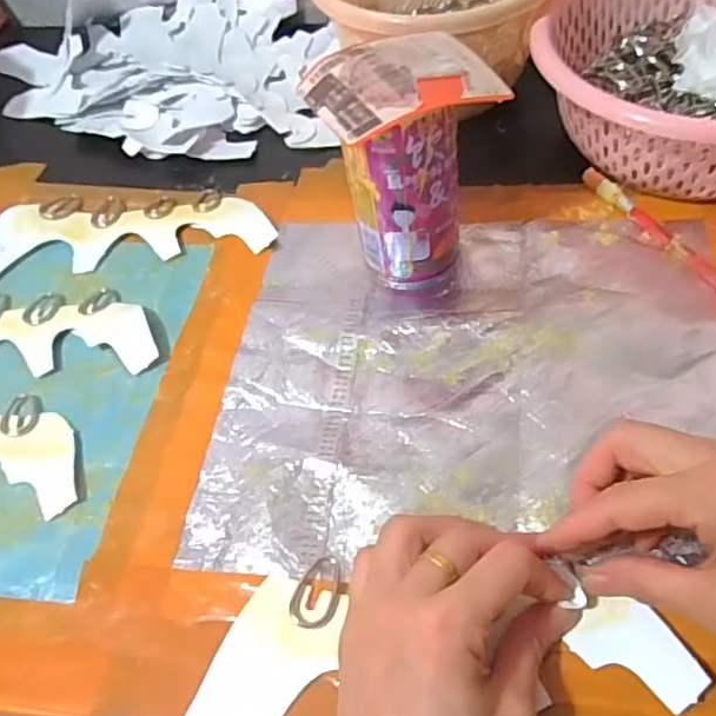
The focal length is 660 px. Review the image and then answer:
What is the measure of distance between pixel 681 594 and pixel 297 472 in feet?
0.608

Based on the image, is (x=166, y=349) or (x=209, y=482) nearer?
(x=209, y=482)

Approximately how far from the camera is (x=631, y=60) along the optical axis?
1.608ft

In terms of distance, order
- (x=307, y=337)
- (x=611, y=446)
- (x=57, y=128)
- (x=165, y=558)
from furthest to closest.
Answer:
(x=57, y=128), (x=307, y=337), (x=165, y=558), (x=611, y=446)

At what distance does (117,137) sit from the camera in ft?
1.693

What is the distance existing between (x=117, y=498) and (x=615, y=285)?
0.990 ft

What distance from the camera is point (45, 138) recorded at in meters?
0.560

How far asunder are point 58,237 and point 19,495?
19.4 centimetres

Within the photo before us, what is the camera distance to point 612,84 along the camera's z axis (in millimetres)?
483

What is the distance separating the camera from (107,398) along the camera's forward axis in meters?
0.387

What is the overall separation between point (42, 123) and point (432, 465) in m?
0.447

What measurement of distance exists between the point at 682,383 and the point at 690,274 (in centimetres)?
8.3

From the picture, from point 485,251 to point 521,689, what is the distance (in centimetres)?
26.5

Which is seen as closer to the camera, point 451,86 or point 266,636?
point 266,636

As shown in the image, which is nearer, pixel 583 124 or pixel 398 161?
pixel 398 161

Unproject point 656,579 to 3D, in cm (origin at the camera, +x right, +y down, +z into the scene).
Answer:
(11.9, 8.8, 25.3)

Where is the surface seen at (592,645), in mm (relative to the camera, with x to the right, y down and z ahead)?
(102, 125, 278)

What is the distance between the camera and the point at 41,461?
0.365 metres

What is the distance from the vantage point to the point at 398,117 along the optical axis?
0.317 metres

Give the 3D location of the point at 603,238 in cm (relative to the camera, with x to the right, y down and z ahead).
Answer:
(15.8, -7.7, 41.4)

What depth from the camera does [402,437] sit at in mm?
349

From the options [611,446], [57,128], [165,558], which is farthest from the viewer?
[57,128]

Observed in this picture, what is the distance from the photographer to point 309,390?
376mm
